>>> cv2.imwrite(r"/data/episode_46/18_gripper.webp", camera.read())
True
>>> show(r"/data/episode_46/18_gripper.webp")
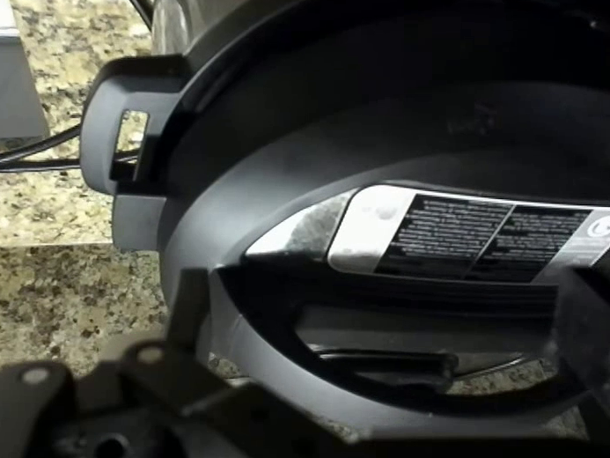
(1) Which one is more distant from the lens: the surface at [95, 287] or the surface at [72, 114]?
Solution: surface at [95, 287]
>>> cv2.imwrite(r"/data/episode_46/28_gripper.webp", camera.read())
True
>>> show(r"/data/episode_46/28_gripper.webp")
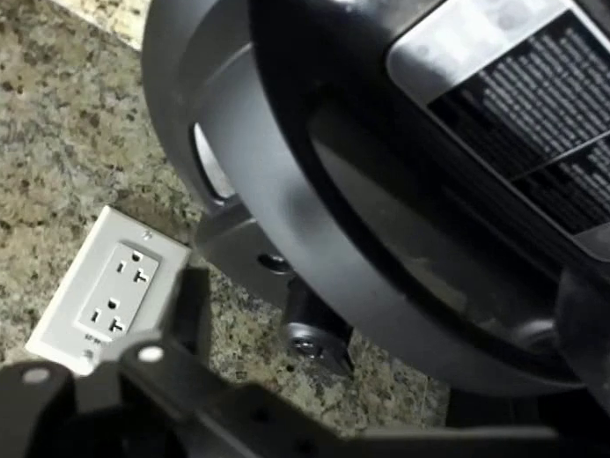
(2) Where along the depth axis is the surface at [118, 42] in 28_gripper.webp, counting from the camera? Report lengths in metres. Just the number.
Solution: 0.539
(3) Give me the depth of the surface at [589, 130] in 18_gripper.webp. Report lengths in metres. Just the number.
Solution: 0.211
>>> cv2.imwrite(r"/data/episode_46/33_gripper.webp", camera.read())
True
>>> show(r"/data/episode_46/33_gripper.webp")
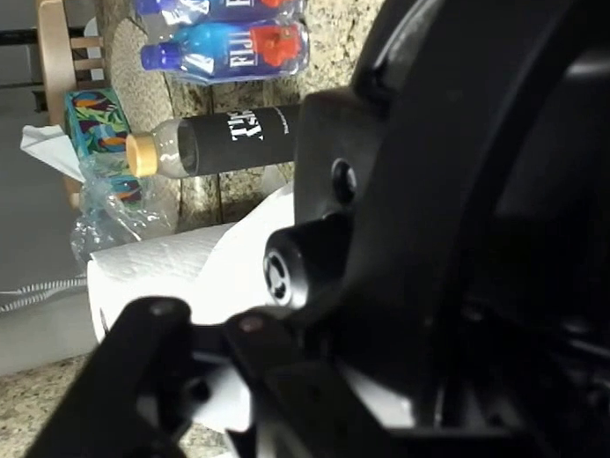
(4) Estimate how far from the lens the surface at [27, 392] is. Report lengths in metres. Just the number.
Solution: 0.791
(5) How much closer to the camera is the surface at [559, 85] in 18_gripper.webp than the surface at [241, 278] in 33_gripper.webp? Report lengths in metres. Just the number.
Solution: 0.444
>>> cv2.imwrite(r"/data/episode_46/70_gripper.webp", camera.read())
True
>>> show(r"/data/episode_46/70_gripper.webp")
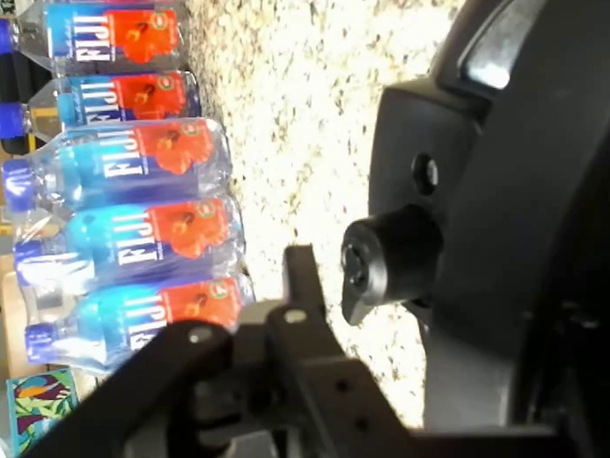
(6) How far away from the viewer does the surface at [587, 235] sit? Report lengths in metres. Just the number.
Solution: 0.129
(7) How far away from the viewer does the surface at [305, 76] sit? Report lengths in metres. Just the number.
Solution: 0.402
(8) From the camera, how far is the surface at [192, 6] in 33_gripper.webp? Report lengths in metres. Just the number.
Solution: 0.697
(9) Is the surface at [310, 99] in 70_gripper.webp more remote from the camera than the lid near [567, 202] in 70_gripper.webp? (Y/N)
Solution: Y
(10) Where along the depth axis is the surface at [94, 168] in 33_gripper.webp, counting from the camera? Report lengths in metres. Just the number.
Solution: 0.949
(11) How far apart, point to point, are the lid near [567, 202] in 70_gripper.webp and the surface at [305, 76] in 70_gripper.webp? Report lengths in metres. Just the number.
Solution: 0.293
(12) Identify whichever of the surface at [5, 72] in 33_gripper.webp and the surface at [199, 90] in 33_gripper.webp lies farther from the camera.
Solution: surface at [5, 72] in 33_gripper.webp
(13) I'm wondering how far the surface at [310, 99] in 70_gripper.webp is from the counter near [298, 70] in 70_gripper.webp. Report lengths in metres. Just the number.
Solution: 0.023
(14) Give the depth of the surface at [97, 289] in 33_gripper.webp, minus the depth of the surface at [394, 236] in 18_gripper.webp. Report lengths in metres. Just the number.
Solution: 0.531
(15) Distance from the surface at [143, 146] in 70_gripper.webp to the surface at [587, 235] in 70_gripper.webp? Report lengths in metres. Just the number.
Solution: 0.423
